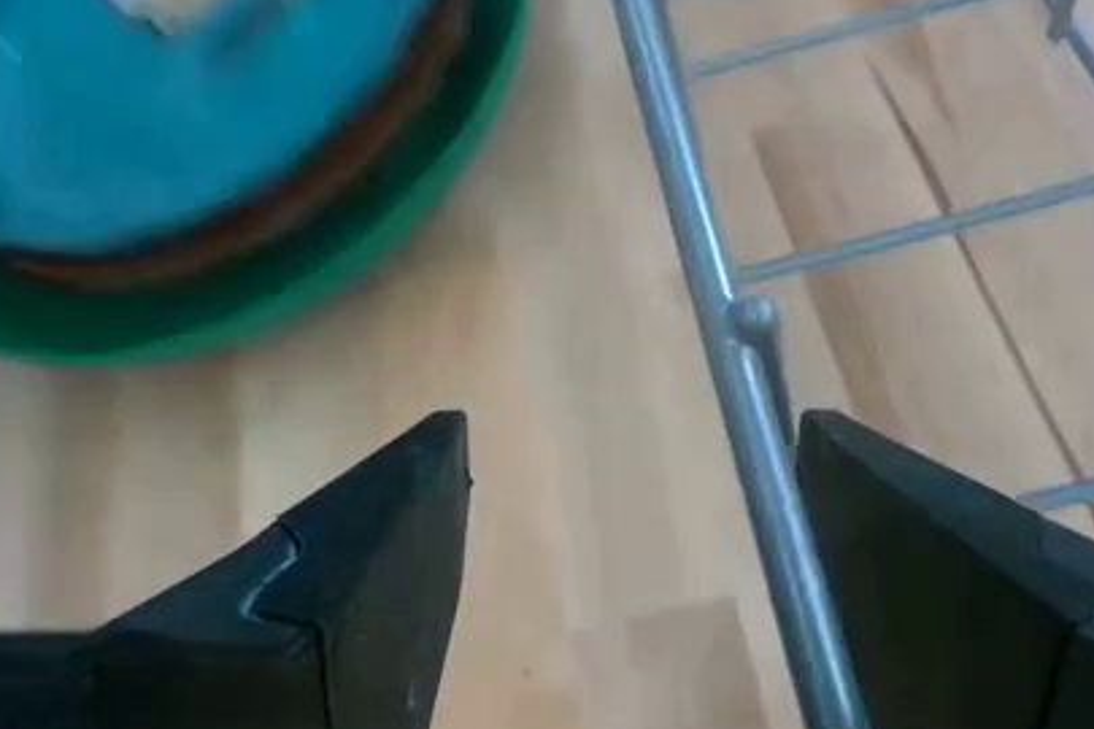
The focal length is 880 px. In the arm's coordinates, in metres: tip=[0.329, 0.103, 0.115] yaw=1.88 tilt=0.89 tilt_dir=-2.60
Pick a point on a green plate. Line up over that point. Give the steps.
Green plate: pixel (28, 319)
Where the gripper would land: (760, 611)
Error right in the image ≈ -0.209 m
Error up in the image ≈ 0.086 m
Image right, in the arm's axes = (cos(yaw), sin(yaw)) = (cos(1.88), sin(1.88)) = (-0.304, 0.953)
Image up, in the arm's axes = (-sin(yaw), cos(yaw)) = (-0.953, -0.304)
Move = error right · image right + error up · image up = -0.209 · (-0.304, 0.953) + 0.086 · (-0.953, -0.304) = (-0.018, -0.225) m
Target = tip + move = (0.329, 0.103) + (-0.018, -0.225) = (0.311, -0.122) m
Length of the move = √((-0.018)² + (-0.225)²) = 0.226 m
Lined up before the move (within 0.02 m)? 0.226 ≥ 0.02, so no
